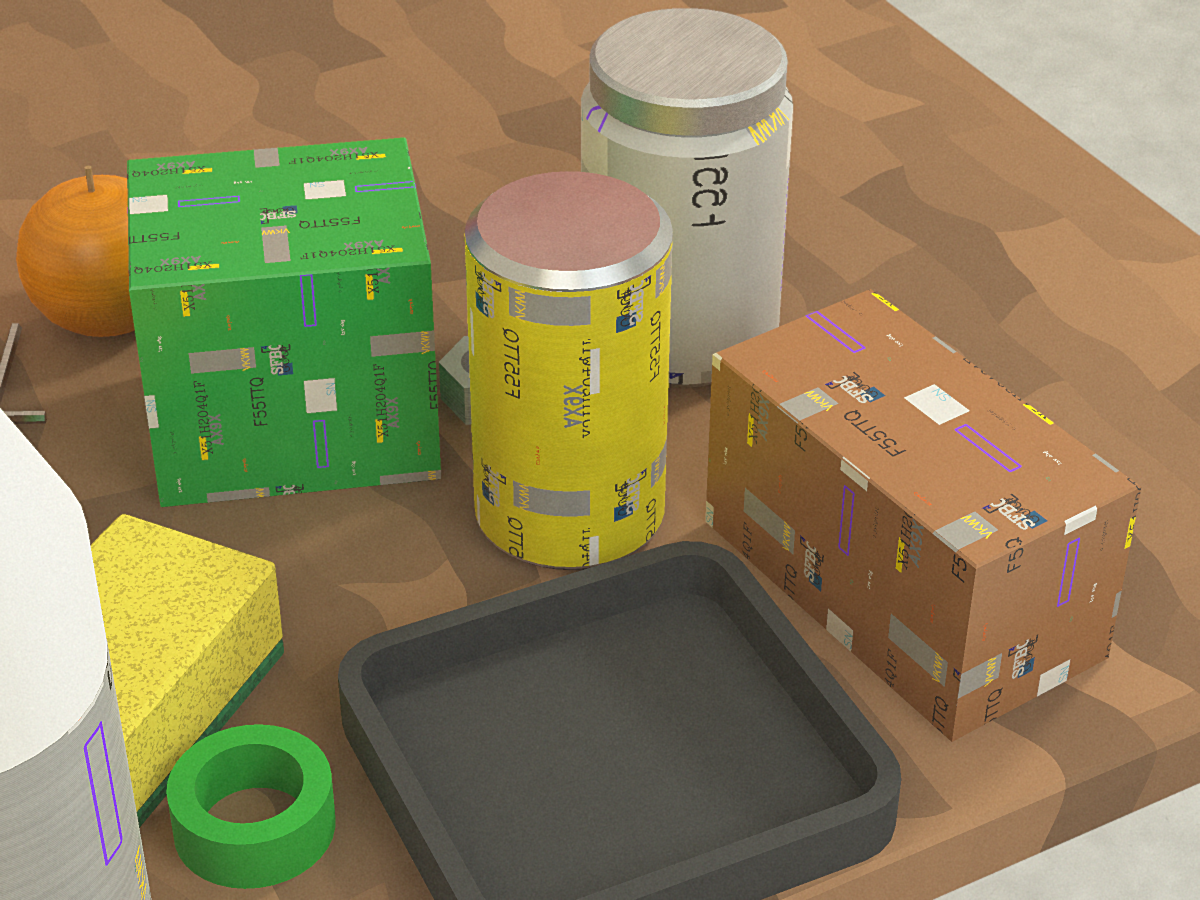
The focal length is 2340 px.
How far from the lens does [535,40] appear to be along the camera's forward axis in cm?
108.4

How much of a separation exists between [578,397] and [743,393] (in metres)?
0.056

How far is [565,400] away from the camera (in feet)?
2.440

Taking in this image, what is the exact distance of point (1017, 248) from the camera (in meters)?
0.950

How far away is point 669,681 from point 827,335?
5.00 inches

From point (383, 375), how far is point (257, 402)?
0.143ft

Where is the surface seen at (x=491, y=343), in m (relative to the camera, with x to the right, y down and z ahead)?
(-0.034, -0.034, 0.743)

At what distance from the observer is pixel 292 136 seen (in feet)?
3.331

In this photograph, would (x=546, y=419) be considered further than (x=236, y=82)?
No

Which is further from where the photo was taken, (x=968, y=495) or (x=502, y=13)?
(x=502, y=13)

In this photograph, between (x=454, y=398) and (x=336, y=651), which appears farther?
(x=454, y=398)

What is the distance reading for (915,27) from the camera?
43.13 inches

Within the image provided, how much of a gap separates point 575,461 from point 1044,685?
0.166 m

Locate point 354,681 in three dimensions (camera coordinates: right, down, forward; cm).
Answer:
(-7.6, 7.1, 72.2)

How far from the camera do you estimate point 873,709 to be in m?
0.742

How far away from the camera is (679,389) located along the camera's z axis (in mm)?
874

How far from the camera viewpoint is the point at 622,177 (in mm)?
820
